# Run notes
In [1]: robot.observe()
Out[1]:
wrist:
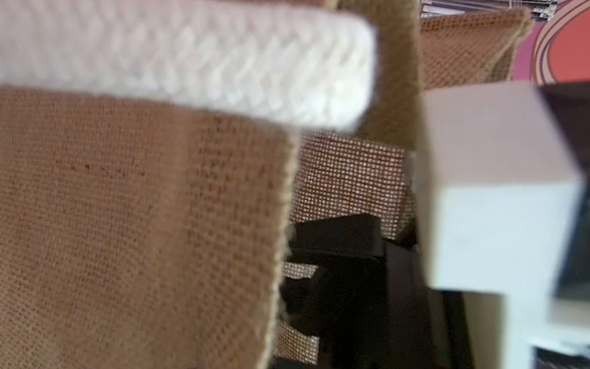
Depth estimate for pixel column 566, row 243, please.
3.3in
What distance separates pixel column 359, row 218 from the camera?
6.7in
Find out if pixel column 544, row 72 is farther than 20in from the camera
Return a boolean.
True
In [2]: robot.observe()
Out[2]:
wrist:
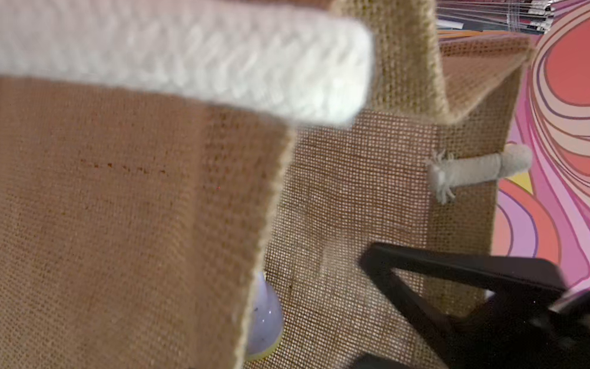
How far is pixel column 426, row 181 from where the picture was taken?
9.4in
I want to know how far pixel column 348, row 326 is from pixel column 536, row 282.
3.9in
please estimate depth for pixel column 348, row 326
10.0in
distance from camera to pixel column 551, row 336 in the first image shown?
3.9in
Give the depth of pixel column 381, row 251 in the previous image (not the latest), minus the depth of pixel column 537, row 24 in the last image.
-22.0in
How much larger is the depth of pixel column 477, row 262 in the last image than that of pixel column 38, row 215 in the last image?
2.4in
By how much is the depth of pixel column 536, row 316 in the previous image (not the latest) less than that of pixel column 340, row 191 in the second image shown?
6.4in
